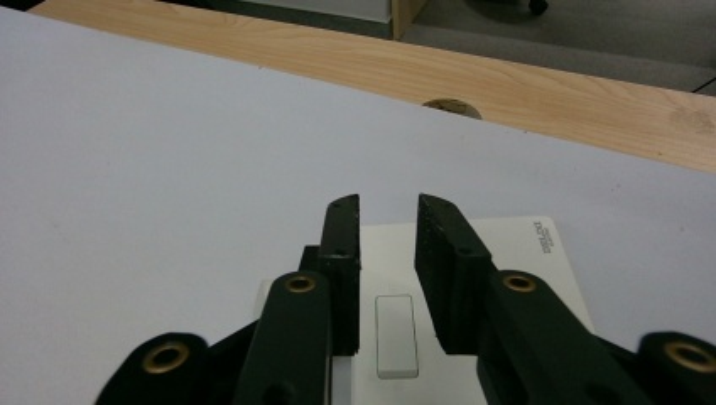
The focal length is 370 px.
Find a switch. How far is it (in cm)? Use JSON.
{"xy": [394, 306], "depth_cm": 13.9}
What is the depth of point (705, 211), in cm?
17.7
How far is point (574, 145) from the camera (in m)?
0.209
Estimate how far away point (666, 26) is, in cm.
134.4
